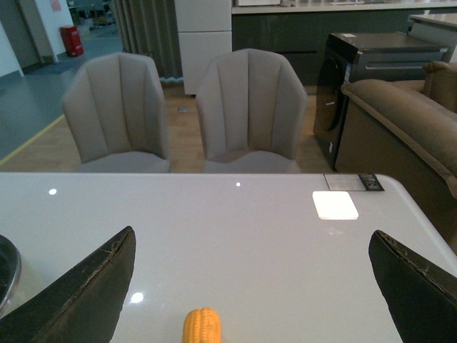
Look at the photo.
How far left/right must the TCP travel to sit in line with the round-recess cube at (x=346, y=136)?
no round-recess cube in this image
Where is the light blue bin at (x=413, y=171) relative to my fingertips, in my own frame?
can't see any light blue bin
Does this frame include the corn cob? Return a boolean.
true
